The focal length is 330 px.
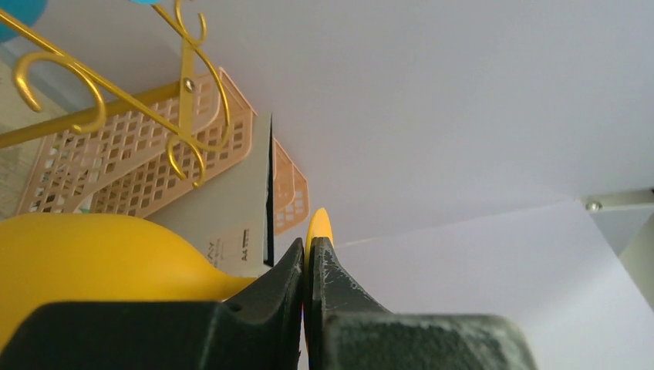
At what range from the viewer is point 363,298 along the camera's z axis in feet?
0.27

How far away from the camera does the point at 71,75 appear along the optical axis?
0.47 meters

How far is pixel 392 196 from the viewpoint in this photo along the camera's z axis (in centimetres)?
80.2

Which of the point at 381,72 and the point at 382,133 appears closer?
the point at 381,72

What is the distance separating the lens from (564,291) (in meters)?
0.78

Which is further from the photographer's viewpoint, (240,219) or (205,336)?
(240,219)

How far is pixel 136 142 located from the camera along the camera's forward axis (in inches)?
15.65

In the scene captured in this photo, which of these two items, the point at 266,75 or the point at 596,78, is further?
the point at 596,78

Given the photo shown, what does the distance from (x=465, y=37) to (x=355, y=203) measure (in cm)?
45.6

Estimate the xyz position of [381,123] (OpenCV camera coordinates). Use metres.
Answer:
(0.088, -0.114, 0.587)

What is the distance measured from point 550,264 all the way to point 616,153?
0.30 m

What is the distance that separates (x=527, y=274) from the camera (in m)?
0.83

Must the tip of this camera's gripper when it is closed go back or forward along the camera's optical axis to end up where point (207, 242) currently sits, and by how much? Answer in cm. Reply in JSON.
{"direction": "forward", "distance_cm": 24.6}

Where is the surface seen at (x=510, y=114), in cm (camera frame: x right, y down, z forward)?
(31.9, -13.2, 58.8)

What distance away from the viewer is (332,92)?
0.52m

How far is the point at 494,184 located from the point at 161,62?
72.6cm

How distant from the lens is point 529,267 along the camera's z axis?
83.6 centimetres

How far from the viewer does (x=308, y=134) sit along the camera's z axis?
0.59 meters

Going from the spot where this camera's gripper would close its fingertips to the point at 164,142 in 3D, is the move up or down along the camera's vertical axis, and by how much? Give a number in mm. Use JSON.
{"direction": "up", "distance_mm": 77}

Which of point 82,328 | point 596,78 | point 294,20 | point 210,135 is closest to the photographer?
point 82,328

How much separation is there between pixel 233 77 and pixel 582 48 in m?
0.52

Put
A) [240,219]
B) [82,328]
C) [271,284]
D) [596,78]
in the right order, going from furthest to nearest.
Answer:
[596,78] > [240,219] > [271,284] > [82,328]

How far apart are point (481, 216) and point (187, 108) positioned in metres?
0.90

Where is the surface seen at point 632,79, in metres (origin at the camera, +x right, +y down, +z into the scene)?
(0.495, -0.180, 0.540)

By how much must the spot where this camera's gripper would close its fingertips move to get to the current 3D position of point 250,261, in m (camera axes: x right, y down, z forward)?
(-0.078, 0.052, 0.201)

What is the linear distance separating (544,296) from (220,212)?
788 mm

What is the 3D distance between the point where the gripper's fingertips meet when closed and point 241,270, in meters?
0.23
